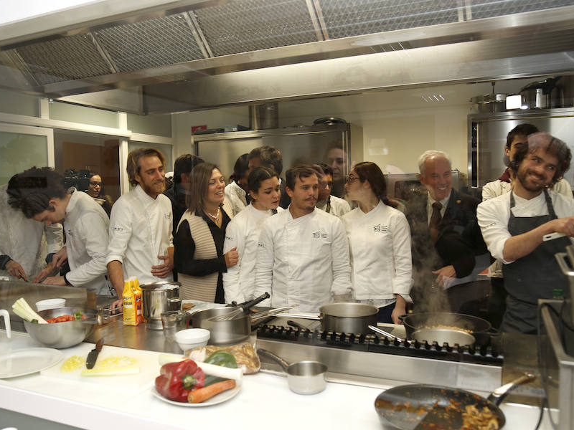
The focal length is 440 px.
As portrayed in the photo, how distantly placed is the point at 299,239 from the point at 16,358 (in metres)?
1.22

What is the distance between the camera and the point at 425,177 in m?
2.02

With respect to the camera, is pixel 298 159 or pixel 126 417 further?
pixel 298 159

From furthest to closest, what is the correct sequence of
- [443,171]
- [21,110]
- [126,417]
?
1. [21,110]
2. [443,171]
3. [126,417]

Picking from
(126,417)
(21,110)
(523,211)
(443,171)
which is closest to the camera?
(126,417)

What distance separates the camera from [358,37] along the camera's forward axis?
159 centimetres

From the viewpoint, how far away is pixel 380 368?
1.26m

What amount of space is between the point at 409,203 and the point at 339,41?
858mm

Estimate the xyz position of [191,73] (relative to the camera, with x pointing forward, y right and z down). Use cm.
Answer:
(212, -46, -69)

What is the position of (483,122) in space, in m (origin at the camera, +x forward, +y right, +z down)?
(1.84, 0.83, -0.39)

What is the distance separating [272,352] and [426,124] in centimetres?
119

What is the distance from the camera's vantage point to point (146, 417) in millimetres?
1043

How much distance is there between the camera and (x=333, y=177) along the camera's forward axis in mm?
2174

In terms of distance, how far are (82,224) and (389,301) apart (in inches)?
66.6

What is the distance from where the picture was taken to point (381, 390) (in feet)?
3.91

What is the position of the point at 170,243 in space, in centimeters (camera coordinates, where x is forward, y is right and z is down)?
(247, -66, 16)

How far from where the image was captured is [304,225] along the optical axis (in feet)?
6.95

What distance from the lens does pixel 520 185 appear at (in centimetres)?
164

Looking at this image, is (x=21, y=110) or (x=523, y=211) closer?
(x=523, y=211)

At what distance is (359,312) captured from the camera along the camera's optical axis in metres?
1.54

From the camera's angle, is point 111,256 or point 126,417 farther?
point 111,256

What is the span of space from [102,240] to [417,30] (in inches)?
73.8

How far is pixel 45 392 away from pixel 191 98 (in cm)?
164
